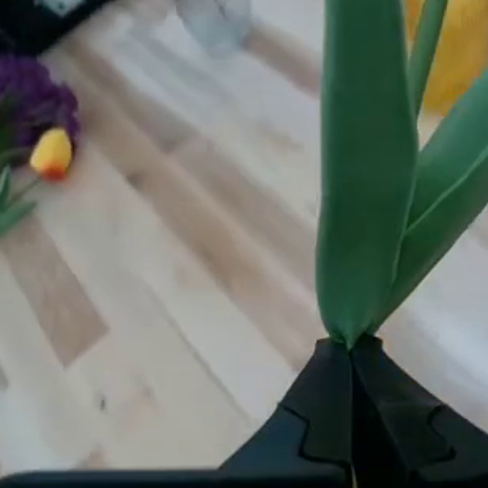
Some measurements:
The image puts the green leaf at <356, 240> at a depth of 4 inches.
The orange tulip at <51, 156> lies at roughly 20 inches from the camera.
